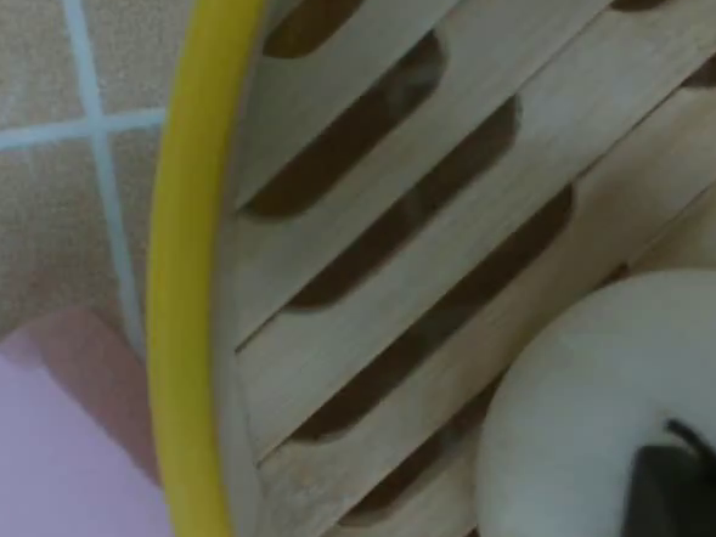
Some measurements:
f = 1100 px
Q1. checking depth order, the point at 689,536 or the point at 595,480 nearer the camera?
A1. The point at 689,536

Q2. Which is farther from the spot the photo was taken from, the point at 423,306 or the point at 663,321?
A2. The point at 423,306

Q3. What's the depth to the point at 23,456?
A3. Approximately 14.7 centimetres

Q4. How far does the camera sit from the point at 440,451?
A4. Approximately 15.8 centimetres

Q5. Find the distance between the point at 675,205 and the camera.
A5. Approximately 15.3 centimetres

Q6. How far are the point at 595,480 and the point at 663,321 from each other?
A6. Approximately 2.1 centimetres

